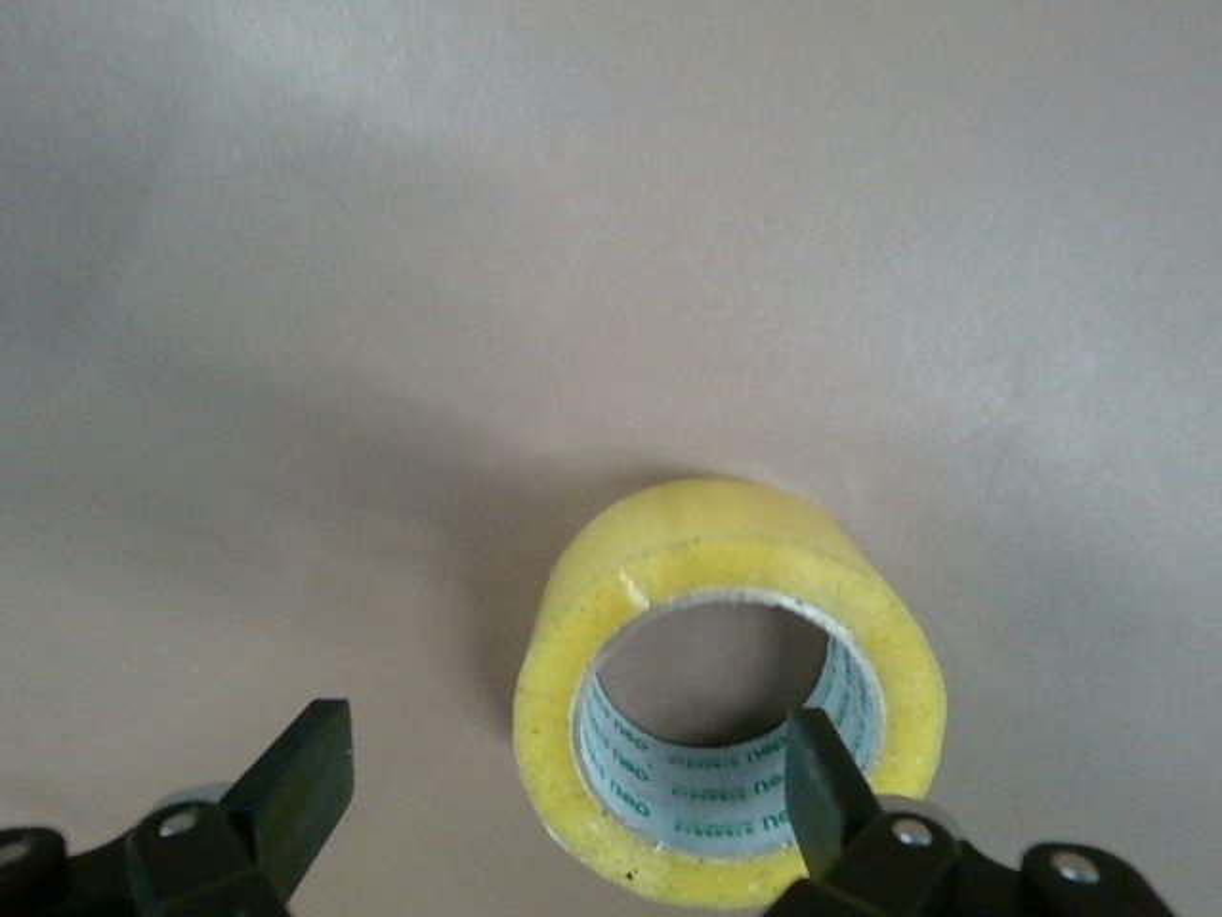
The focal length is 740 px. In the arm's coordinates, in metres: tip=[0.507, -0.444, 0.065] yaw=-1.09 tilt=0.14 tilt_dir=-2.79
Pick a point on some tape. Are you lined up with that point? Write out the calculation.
Tape: at (684, 826)
Spot straight below the gripper: (578, 688)
Gap right in the picture: about 0.027 m
Gap up in the picture: about -0.051 m
Picture right, in the arm's axes = (cos(yaw), sin(yaw)) = (cos(-1.09), sin(-1.09)) = (0.462, -0.887)
Picture up, in the arm's axes = (-sin(yaw), cos(yaw)) = (0.887, 0.462)
Move = gap right * picture right + gap up * picture up = 0.027 * (0.462, -0.887) + (-0.051) * (0.887, 0.462) = (-0.033, -0.048) m
Goal = tip + move = (0.507, -0.444) + (-0.033, -0.048) = (0.474, -0.492) m
Length of the move = sqrt((-0.033)^2 + (-0.048)^2) = 0.058 m
Lined up (within 0.02 m)? 0.058 >= 0.02, so no
